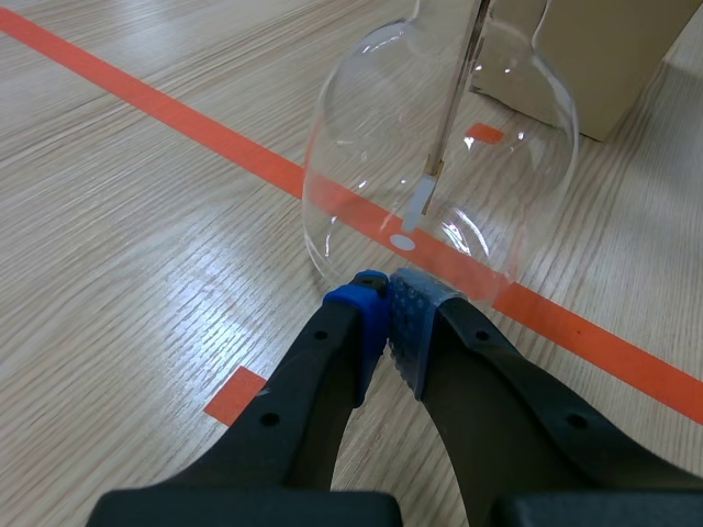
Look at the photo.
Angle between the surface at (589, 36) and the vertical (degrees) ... 0 deg
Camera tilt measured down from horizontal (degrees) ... 51 deg
